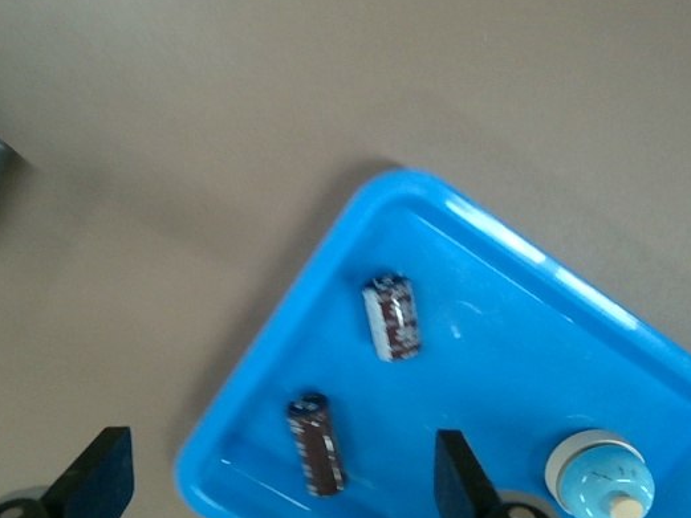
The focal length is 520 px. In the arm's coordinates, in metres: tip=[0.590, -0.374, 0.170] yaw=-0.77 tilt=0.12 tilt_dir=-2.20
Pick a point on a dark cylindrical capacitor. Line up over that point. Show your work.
Dark cylindrical capacitor: pixel (309, 419)
Going straight down, the gripper lands at: (294, 319)
Gap right in the picture ~ 0.007 m
Gap up in the picture ~ -0.068 m
Picture right, in the arm's axes = (cos(yaw), sin(yaw)) = (cos(-0.77), sin(-0.77)) = (0.718, -0.696)
Picture up, in the arm's axes = (-sin(yaw), cos(yaw)) = (0.696, 0.718)
Move = gap right * picture right + gap up * picture up = 0.007 * (0.718, -0.696) + (-0.068) * (0.696, 0.718) = (-0.042, -0.054) m
Target = tip + move = (0.590, -0.374) + (-0.042, -0.054) = (0.548, -0.428) m
Distance to move = sqrt((-0.042)**2 + (-0.054)**2) = 0.068 m
Lined up before the move (within 0.02 m)? 0.068 >= 0.02, so no
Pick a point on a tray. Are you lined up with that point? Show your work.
Tray: pixel (531, 359)
Going straight down, the gripper lands at: (294, 319)
Gap right in the picture ~ 0.157 m
Gap up in the picture ~ -0.043 m
Picture right, in the arm's axes = (cos(yaw), sin(yaw)) = (cos(-0.77), sin(-0.77)) = (0.718, -0.696)
Picture up, in the arm's axes = (-sin(yaw), cos(yaw)) = (0.696, 0.718)
Move = gap right * picture right + gap up * picture up = 0.157 * (0.718, -0.696) + (-0.043) * (0.696, 0.718) = (0.083, -0.140) m
Target = tip + move = (0.590, -0.374) + (0.083, -0.140) = (0.673, -0.514) m
Distance to move = sqrt(0.083**2 + (-0.140)**2) = 0.163 m
Lined up (within 0.02 m)? 0.163 >= 0.02, so no
